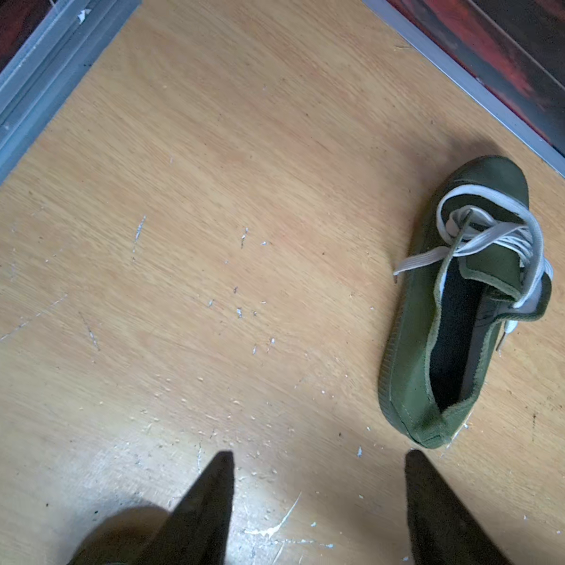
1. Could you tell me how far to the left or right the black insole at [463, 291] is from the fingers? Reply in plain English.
I need to move sideways to line up with the black insole at [463, 291], and the move is 12.9 centimeters to the right.
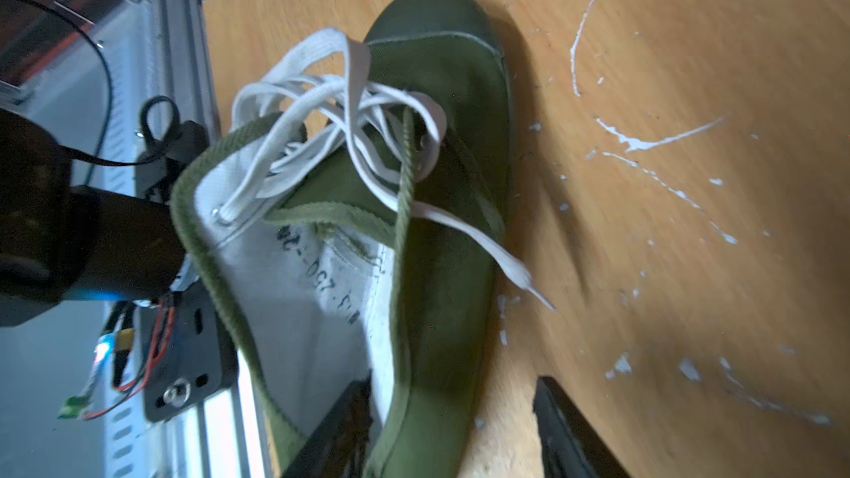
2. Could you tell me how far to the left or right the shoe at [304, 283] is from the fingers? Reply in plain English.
I need to move sideways to line up with the shoe at [304, 283], and the move is 6.3 centimeters to the left.
